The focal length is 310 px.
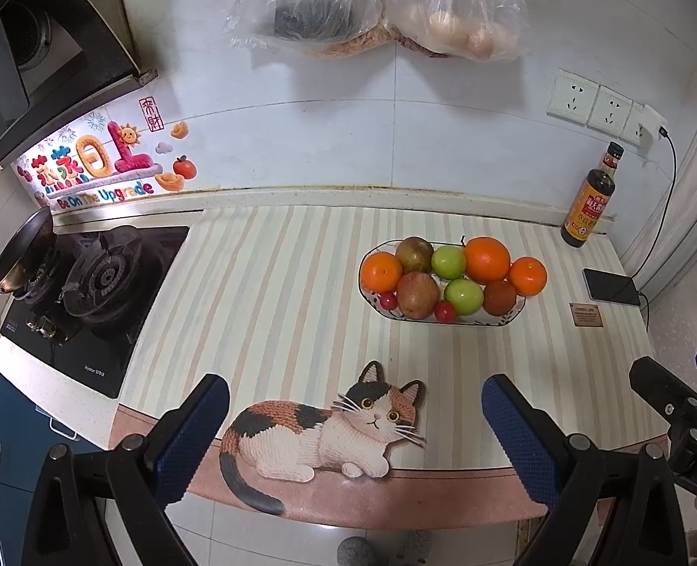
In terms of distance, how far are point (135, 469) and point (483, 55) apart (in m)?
0.43

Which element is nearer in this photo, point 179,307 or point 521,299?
point 521,299

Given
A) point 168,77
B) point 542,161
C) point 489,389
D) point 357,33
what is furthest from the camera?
point 542,161

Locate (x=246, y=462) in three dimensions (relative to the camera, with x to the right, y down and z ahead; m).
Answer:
(-0.137, 0.238, 0.345)

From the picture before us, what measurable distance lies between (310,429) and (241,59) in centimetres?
56.1

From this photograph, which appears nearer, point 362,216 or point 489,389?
point 489,389

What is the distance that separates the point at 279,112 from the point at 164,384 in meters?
0.49

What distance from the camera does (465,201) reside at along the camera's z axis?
0.57 m

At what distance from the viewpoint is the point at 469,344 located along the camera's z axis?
0.43 meters

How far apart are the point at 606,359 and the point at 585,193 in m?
0.31

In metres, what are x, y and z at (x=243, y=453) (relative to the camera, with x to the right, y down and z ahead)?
(-0.141, 0.227, 0.352)

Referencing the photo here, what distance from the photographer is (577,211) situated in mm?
479

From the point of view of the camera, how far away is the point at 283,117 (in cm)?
47.1

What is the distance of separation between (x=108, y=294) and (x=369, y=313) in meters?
0.52

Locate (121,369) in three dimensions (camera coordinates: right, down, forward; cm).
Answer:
(-40.2, 15.1, 42.3)

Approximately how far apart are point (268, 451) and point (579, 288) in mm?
598

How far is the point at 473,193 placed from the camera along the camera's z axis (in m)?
0.56

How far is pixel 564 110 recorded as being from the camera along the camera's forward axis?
1.200ft

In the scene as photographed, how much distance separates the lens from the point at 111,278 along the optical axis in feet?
1.72

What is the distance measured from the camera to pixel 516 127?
16.68 inches

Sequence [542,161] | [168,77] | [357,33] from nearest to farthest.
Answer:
[357,33] → [168,77] → [542,161]

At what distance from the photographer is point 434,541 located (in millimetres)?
782
